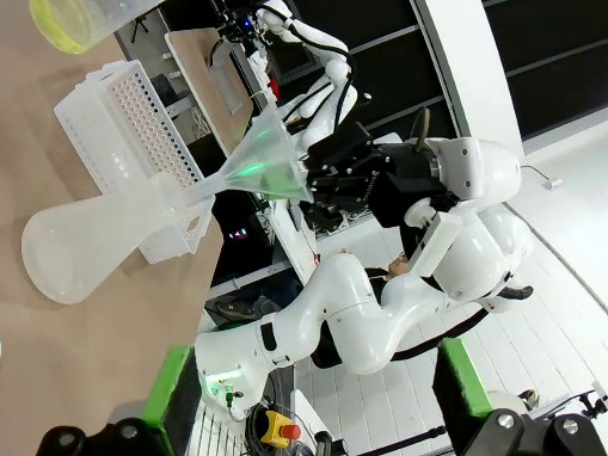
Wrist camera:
1. depth of pixel (x=524, y=63)
(in centimeters)
448
2. Pixel (x=139, y=248) is less than 30 centimetres from camera, true?
Nope.
3. 26 centimetres — is pixel (x=154, y=303) closer than that to the camera?
Nope.
